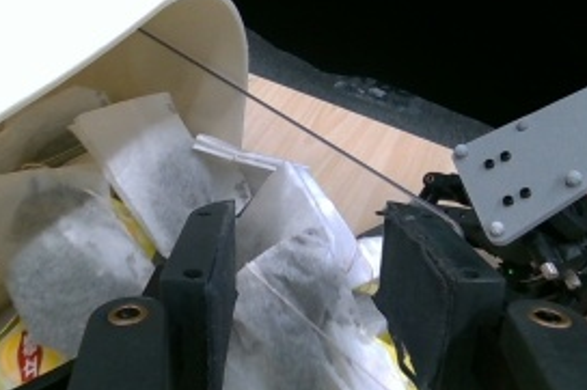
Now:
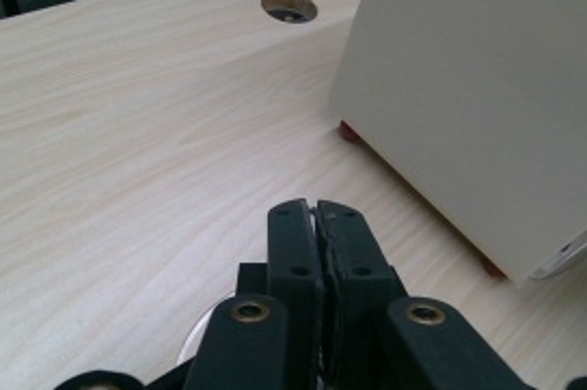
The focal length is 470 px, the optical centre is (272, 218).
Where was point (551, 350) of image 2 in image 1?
out of view
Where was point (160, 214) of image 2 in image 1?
out of view
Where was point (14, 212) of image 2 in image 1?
out of view
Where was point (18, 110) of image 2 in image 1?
out of view
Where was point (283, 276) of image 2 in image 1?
on the gripper
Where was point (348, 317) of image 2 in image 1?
on the gripper
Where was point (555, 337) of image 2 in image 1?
out of view
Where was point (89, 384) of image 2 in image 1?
on the gripper
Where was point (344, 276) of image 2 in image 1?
on the gripper
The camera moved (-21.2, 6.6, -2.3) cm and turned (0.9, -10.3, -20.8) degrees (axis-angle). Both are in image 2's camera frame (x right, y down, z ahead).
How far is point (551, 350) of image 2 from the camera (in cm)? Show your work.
Match in image 1: out of view, so can't triangulate
Depth ≈ 24.6 cm
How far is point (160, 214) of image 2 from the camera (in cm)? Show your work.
Match in image 1: out of view, so can't triangulate
Depth ≈ 25.7 cm
